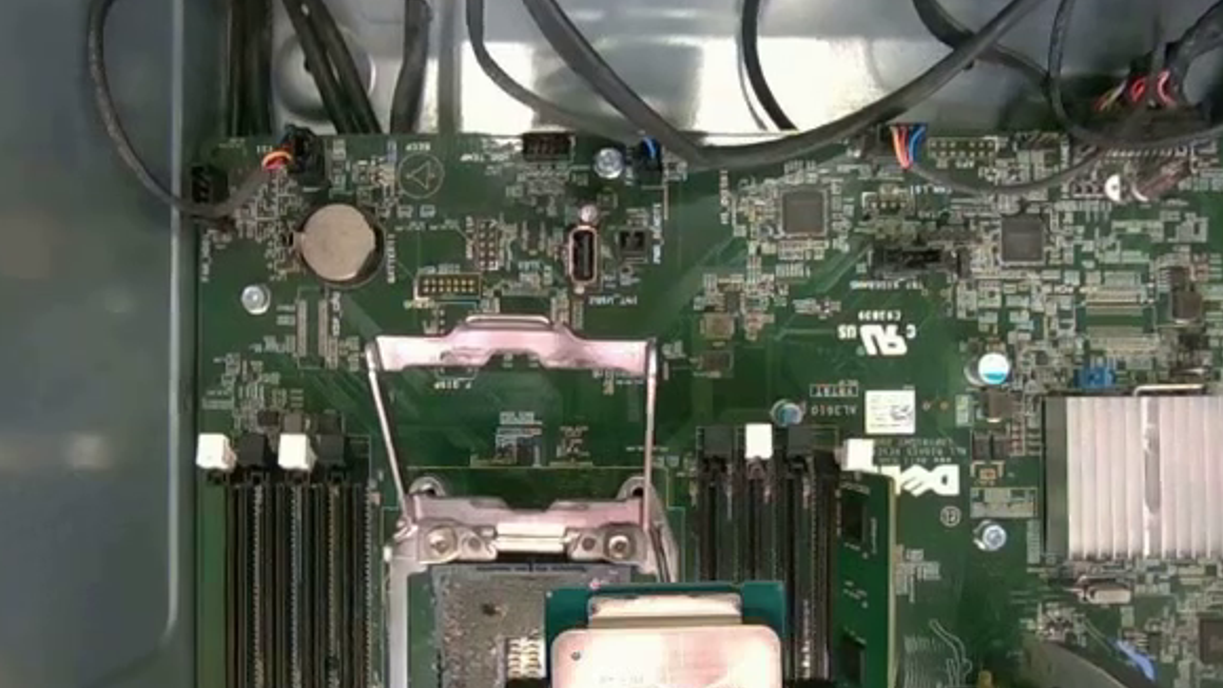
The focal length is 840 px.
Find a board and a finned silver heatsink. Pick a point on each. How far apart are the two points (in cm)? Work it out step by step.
Board: pixel (829, 296), depth ~ 22.2 cm
Finned silver heatsink: pixel (1143, 469), depth ~ 20.9 cm
Difference across the image ~ 8.9 cm
Depth difference = 22.2 - 20.9 = 1.3 cm
Distance = sqrt(difference across the image**2 + depth difference**2) = sqrt(8.9**2 + 1.3**2) = 9.0 cm
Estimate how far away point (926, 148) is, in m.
0.222
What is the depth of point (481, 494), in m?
0.222
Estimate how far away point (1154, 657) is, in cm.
21.8
